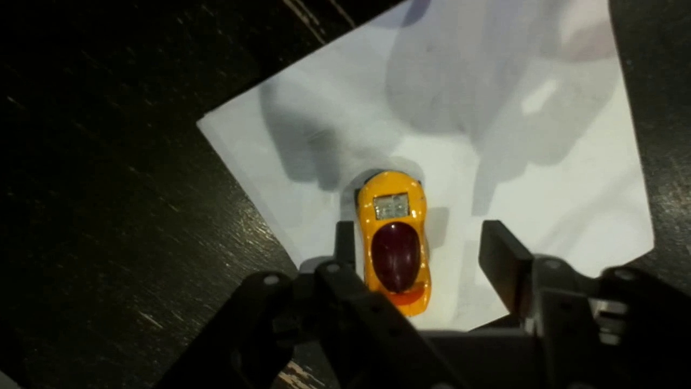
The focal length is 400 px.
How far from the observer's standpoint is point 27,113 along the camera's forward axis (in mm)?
157

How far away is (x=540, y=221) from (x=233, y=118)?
0.500ft

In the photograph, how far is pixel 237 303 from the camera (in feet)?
0.346

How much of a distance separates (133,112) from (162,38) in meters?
0.032

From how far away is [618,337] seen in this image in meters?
0.116

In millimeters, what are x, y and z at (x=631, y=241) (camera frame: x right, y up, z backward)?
(146, -23, -204)

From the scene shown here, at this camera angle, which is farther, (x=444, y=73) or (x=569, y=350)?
(x=444, y=73)

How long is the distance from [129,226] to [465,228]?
0.157 m

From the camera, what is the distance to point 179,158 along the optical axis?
169 mm

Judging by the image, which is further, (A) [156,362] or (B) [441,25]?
(A) [156,362]

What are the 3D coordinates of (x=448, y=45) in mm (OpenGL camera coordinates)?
(40, 61, -158)

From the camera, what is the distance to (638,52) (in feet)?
0.542

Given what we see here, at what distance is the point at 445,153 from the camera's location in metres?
0.177

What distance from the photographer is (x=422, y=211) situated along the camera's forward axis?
175 millimetres

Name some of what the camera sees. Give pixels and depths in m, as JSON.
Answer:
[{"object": "glossy yellow toy car", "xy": [395, 243], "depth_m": 0.173}]

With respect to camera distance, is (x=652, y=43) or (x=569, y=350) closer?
(x=569, y=350)

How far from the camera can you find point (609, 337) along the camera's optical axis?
0.381ft

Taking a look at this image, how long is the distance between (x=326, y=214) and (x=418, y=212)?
0.042 meters
